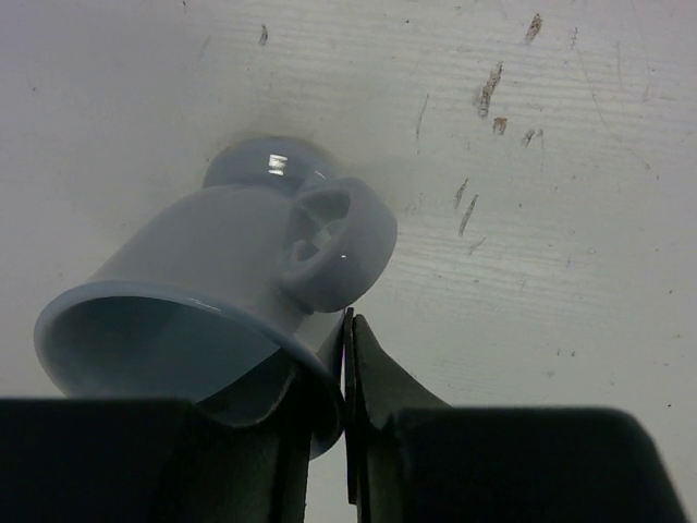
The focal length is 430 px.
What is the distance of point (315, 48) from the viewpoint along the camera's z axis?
169 millimetres

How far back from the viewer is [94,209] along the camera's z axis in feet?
0.662

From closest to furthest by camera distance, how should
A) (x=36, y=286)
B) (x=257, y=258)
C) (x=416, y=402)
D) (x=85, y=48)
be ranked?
(x=416, y=402), (x=257, y=258), (x=85, y=48), (x=36, y=286)

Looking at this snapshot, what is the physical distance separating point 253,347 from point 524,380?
0.158 m

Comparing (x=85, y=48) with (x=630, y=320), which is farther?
(x=630, y=320)

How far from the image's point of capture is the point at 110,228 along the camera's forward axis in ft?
0.675

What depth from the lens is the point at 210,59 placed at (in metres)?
0.173

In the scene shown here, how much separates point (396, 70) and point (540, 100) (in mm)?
61

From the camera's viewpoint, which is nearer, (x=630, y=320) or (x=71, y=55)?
(x=71, y=55)

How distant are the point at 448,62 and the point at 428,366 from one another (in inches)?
5.89

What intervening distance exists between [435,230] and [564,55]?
87 millimetres

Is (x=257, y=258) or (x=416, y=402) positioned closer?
(x=416, y=402)

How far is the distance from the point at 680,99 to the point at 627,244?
64mm

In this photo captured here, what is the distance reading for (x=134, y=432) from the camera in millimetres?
35

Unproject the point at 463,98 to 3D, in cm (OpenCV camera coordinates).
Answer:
(4.5, -6.9, 17.4)

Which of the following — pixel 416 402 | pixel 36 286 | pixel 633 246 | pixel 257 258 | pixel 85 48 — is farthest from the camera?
pixel 36 286

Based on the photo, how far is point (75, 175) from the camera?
196 millimetres

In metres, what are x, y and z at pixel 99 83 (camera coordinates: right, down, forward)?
(-0.109, -0.077, 0.178)

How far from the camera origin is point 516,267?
0.205 metres

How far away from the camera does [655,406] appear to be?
23.5 centimetres

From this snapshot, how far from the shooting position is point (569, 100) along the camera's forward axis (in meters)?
0.173

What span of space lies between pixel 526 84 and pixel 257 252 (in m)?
0.132

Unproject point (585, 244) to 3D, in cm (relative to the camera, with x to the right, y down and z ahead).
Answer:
(10.8, -1.0, 19.8)
